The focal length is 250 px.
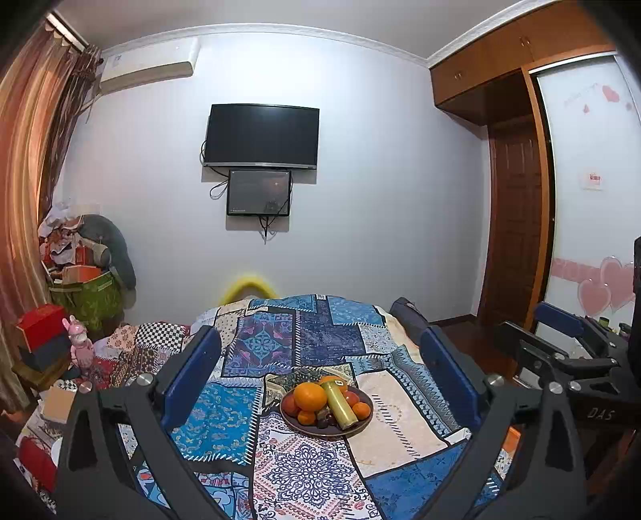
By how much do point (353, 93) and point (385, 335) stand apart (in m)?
1.66

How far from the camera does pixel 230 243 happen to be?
151.5 centimetres

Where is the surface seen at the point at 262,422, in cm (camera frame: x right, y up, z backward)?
(-11.7, -32.6, -39.8)

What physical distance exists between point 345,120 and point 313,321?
1.42 metres

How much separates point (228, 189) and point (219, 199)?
0.12 metres

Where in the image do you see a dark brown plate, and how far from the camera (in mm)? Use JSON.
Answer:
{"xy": [363, 426], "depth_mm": 394}

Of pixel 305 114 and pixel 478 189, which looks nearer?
pixel 305 114

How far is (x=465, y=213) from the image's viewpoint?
76.66 inches

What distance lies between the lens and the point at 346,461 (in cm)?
30.6

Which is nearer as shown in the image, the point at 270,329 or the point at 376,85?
the point at 270,329

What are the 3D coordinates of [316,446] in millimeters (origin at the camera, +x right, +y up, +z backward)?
(-9, -330, -338)

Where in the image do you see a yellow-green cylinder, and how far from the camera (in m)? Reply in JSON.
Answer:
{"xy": [339, 403], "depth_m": 0.412}

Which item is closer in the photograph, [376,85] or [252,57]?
[252,57]

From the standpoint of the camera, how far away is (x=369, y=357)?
0.68 m

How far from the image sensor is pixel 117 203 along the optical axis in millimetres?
1243

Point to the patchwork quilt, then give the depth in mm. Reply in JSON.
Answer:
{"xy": [281, 344], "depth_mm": 713}

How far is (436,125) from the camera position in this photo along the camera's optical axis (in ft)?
5.69

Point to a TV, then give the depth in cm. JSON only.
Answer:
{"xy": [263, 136], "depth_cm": 137.9}

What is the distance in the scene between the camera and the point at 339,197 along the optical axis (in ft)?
5.38

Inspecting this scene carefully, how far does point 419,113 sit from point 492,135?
86.6 cm

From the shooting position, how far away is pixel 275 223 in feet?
5.15

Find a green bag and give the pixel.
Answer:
[86, 300]
